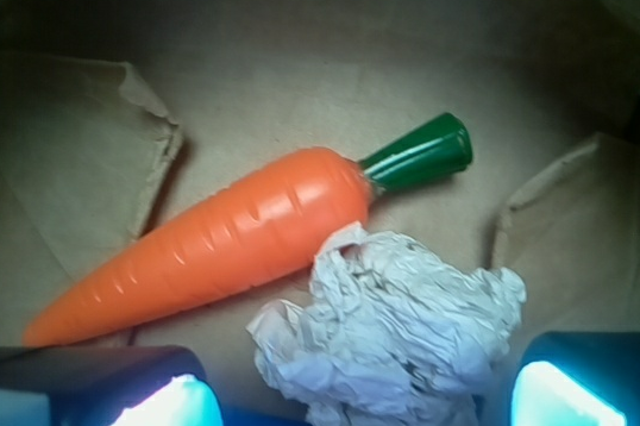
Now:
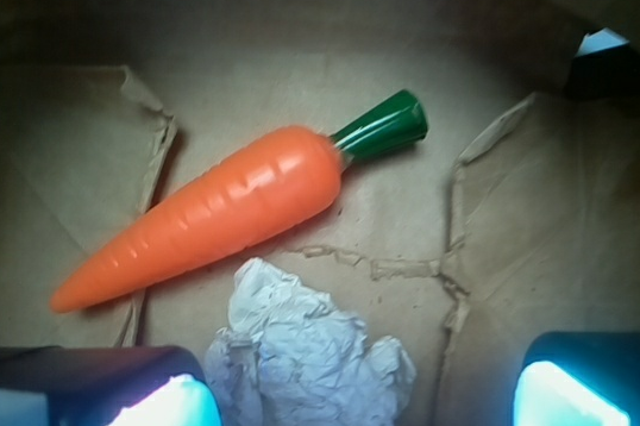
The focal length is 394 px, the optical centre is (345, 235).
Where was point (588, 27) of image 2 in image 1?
out of view
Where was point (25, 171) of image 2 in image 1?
[7, 173]
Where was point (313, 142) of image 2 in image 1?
[339, 168]
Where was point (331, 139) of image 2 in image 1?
[359, 166]
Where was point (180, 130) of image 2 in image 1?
[186, 140]
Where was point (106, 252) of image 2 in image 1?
[88, 283]
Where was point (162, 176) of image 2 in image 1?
[161, 192]
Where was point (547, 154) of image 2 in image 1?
[601, 201]
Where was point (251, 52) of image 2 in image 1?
[275, 57]
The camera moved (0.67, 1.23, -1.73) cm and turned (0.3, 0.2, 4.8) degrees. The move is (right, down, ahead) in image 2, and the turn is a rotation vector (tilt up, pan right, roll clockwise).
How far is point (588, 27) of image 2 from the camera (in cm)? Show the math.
Match in image 1: out of view, so can't triangulate
Depth ≈ 12.8 cm
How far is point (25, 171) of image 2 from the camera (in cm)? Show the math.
Match in image 1: (7, 173)
Lens distortion: too large to triangulate
Depth ≈ 12.5 cm
